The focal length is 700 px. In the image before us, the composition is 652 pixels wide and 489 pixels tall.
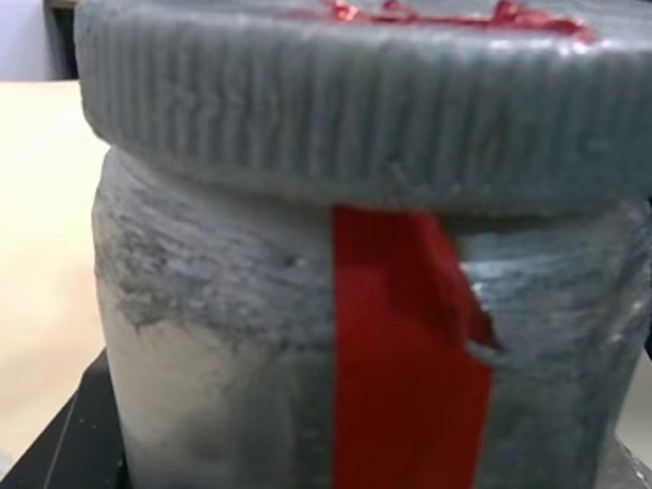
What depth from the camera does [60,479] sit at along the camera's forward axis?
59 mm

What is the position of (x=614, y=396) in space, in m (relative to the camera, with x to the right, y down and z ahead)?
(0.025, 0.013, 0.061)

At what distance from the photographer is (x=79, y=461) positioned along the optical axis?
0.201 ft

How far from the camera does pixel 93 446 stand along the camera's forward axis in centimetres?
6.3

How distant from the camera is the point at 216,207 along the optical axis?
0.184 feet

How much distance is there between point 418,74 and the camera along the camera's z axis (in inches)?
2.02

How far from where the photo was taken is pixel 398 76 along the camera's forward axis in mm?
51

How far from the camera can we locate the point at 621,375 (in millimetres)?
61

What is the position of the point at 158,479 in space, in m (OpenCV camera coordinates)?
(-0.014, 0.020, 0.056)

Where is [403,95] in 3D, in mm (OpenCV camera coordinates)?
(6, -11, 52)

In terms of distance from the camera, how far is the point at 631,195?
0.06m

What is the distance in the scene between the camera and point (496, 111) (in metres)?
0.05
